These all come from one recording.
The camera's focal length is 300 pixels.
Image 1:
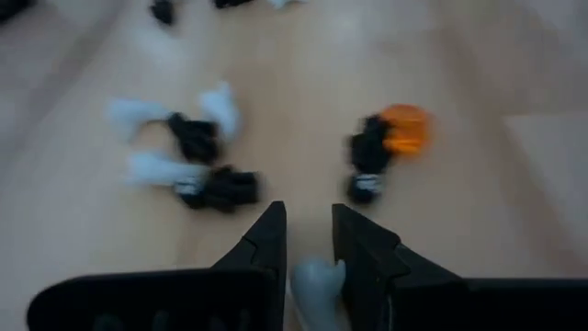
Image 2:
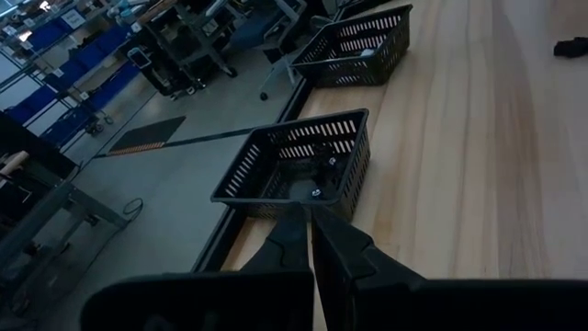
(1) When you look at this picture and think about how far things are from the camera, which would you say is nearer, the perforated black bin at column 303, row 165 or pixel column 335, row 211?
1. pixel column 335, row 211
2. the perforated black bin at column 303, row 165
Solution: 1
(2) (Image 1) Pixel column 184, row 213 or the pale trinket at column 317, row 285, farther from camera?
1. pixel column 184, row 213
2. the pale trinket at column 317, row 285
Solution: 1
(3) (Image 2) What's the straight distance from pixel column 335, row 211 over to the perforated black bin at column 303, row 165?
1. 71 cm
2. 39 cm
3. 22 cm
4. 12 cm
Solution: 4
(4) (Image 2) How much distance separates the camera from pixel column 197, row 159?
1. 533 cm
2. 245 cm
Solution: 2
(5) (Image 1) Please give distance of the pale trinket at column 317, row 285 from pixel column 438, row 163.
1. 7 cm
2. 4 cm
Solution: 1
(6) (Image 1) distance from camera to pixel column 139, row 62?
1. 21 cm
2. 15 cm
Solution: 1
